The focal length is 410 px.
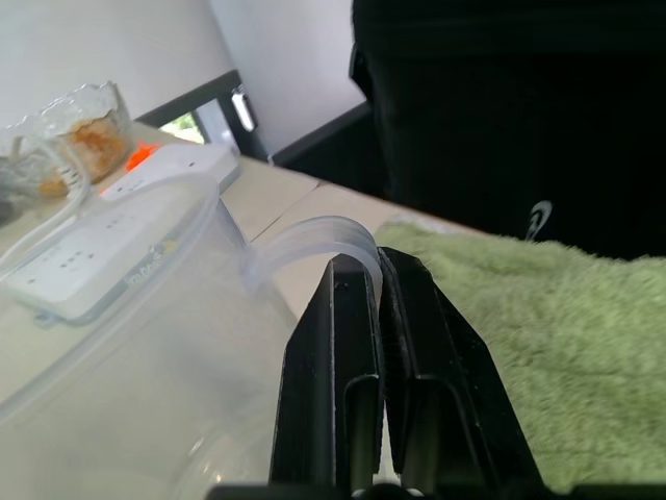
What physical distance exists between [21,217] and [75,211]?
0.11 meters

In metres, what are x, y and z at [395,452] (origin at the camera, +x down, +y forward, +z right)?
(0.033, 0.066, 0.011)

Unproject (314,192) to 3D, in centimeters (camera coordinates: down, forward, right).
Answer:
(-4.4, 32.2, -1.2)

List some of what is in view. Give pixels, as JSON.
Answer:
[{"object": "clear measuring jug", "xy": [136, 345]}]

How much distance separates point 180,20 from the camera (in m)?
0.76

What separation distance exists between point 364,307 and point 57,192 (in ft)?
1.52

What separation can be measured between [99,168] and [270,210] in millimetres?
242

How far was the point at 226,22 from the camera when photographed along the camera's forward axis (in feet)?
2.57

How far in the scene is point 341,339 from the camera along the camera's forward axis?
6.4 cm

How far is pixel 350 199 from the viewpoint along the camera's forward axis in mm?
298

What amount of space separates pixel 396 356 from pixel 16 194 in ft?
1.62

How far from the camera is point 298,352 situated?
65mm

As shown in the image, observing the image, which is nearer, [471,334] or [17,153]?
[471,334]

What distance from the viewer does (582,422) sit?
0.09m

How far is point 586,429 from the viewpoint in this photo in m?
0.08

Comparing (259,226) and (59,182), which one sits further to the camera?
(59,182)

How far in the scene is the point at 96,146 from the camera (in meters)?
0.43

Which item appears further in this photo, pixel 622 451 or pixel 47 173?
pixel 47 173
